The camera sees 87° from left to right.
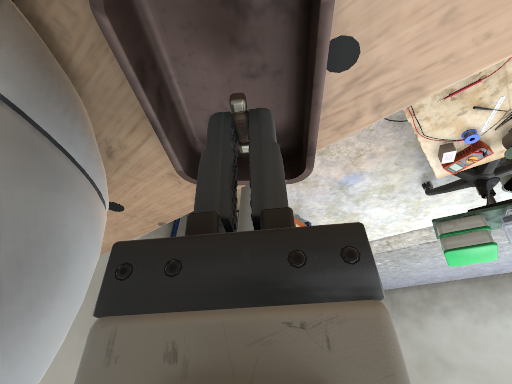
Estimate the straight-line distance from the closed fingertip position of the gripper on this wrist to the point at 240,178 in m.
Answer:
0.06

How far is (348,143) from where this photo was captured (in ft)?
4.54

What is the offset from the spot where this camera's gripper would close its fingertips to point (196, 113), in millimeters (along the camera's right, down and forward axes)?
(-30, -16, 38)

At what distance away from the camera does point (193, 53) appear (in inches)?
5.28

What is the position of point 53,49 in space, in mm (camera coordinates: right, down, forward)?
(-104, -73, 138)

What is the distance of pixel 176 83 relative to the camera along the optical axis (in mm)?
148

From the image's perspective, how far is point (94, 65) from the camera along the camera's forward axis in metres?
0.14

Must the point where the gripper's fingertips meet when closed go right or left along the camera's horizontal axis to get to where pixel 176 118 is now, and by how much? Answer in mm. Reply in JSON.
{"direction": "left", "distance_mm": 41}

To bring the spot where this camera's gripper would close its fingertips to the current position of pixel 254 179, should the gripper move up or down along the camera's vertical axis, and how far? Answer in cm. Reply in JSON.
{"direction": "down", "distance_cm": 2.7}

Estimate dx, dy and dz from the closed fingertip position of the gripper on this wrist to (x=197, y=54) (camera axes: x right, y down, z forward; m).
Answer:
(-0.023, -0.037, 0.008)

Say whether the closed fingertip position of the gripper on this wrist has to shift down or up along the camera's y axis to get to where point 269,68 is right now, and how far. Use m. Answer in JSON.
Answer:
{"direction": "up", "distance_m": 0.032}

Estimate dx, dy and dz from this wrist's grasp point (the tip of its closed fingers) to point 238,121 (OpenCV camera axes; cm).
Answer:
(-0.1, 0.1, -0.8)

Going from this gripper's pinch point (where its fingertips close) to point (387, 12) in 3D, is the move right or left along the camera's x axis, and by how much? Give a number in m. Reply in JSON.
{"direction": "right", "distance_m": 0.064}

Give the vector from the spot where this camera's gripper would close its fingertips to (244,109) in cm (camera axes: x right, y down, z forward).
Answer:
(0.2, -0.3, -1.2)

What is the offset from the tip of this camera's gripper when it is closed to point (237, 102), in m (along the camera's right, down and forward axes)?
(-0.001, -0.005, -0.015)

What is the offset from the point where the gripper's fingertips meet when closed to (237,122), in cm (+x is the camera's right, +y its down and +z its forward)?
(-0.2, 0.1, -0.7)

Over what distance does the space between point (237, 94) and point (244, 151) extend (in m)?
0.03

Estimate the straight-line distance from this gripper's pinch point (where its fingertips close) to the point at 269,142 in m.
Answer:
0.03
